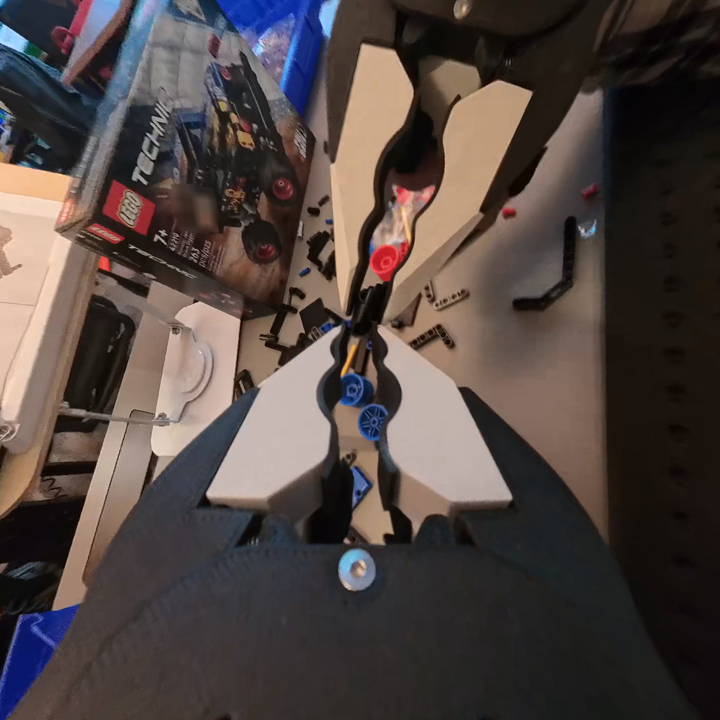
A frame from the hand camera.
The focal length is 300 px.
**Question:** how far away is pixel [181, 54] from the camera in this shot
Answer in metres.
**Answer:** 0.266 metres

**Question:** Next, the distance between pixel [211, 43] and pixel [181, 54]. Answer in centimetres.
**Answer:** 4.3 centimetres

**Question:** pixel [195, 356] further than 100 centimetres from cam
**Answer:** no

